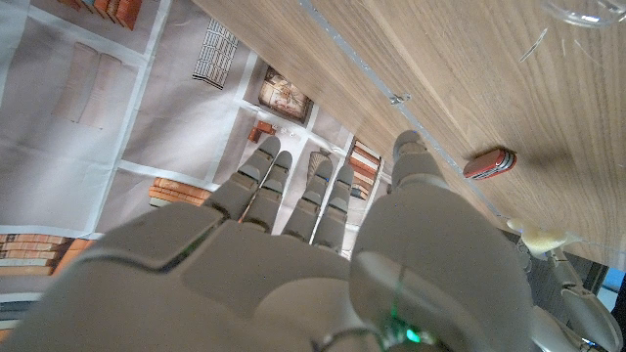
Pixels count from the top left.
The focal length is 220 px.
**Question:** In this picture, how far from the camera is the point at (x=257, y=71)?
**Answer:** 51.9 centimeters

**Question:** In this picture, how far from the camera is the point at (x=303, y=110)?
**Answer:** 59.0 centimeters

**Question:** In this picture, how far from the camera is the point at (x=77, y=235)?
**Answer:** 44.8 centimeters

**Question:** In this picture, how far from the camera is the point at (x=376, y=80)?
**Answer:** 36.5 centimeters

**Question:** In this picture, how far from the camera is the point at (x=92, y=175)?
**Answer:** 43.6 centimeters

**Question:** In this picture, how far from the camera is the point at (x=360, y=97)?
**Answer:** 44.2 centimeters

